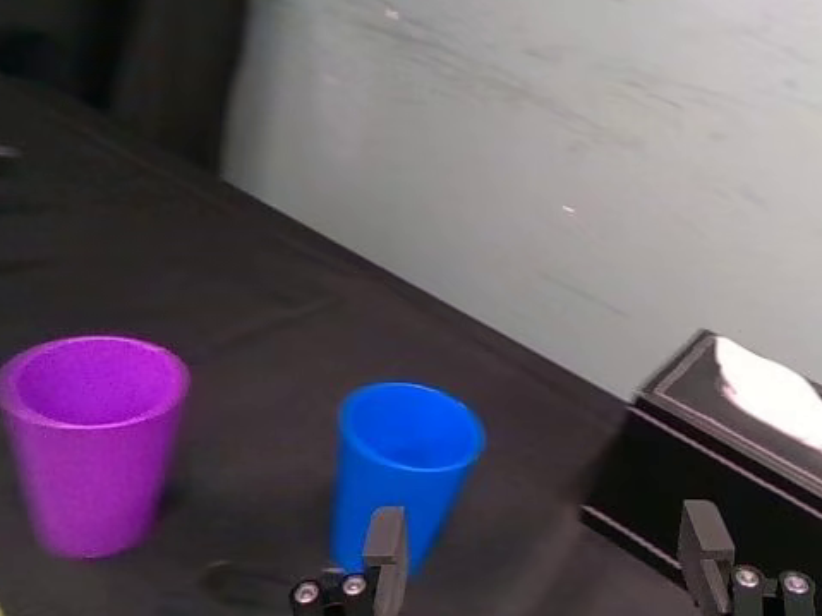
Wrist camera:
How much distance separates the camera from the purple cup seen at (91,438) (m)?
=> Roughly 0.252 m
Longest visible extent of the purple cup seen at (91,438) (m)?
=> Roughly 0.095 m
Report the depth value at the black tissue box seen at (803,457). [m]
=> Roughly 0.349 m
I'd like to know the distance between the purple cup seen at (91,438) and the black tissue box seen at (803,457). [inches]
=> Roughly 12.9 in
